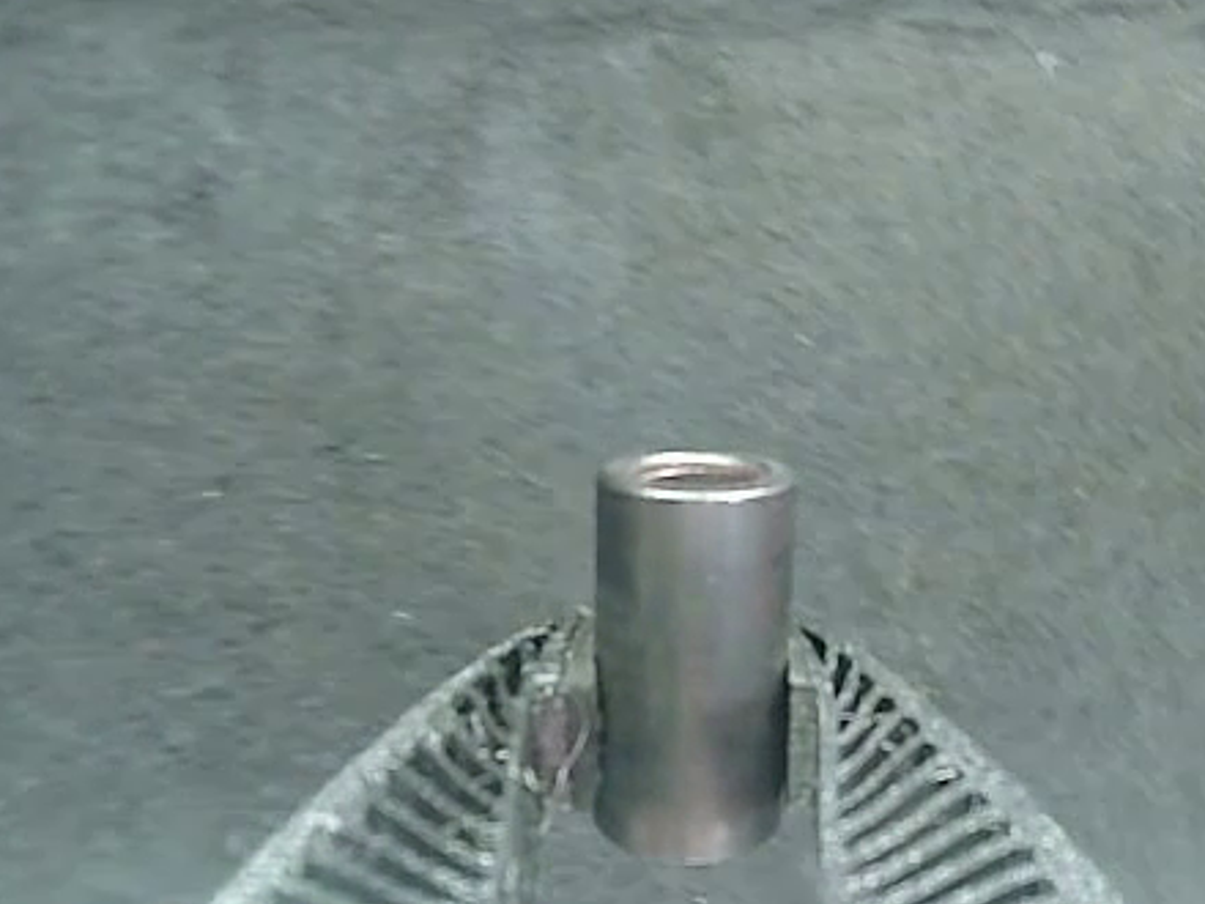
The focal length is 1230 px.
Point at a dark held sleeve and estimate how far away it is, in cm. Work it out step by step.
Pixel: (694, 601)
Edges: (599, 655), (785, 659)
Span in the image = √((785 - 599)² + (659 - 655)²) = 186 px
Actual span ≈ 1.8 cm
Depth = focal length × actual span / span in the image = 1230 × 1.8 / 186 = 11.9 cm
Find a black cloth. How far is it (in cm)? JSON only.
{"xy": [1083, 217], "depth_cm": 19.8}
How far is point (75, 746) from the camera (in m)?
0.137
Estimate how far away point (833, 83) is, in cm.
19.0
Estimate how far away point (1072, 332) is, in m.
0.191
